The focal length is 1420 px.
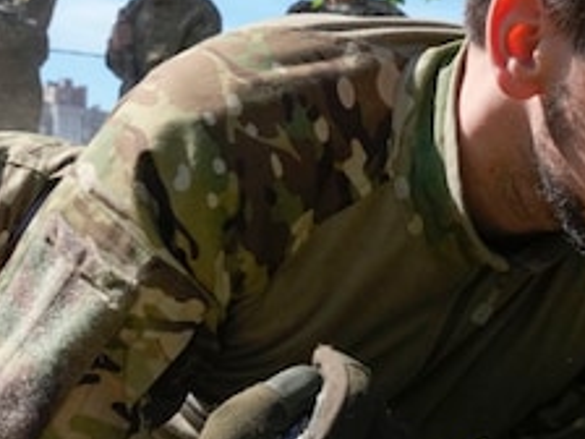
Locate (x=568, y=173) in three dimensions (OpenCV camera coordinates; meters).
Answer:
(0.43, -0.07, 2.20)

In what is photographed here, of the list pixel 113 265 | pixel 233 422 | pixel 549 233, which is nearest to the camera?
pixel 233 422

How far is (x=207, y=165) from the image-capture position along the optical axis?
2189 millimetres

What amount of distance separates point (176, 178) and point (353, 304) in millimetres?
455

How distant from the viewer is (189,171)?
7.15 feet

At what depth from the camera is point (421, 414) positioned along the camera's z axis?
2.65 metres

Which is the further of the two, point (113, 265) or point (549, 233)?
point (549, 233)

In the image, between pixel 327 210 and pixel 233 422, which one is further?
pixel 327 210

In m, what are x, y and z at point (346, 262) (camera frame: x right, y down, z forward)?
(0.09, 0.07, 2.43)

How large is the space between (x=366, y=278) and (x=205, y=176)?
1.32 feet

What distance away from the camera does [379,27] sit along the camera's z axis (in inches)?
103

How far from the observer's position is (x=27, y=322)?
2130 millimetres

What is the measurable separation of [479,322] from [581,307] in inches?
7.6

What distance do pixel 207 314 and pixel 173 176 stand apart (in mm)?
233

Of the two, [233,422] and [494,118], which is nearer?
[233,422]

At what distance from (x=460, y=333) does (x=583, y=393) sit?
0.32 meters

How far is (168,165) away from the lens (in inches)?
85.6

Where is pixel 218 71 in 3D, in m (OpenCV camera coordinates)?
(-0.12, -0.24, 2.34)

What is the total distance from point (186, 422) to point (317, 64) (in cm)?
77

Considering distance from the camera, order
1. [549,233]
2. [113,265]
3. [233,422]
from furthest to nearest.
1. [549,233]
2. [113,265]
3. [233,422]

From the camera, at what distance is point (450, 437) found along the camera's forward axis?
2.71 metres

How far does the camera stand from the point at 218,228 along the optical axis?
2.20 m

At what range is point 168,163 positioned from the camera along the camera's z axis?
2.18 m
